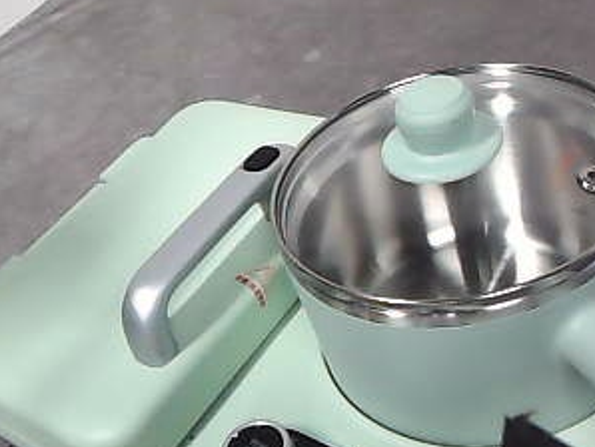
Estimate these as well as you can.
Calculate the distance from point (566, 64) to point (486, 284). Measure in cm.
about 36.7 cm
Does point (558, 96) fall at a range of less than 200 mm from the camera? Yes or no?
no
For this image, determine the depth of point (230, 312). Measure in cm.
about 45.4 cm
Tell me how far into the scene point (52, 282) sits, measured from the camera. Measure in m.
about 0.501 m
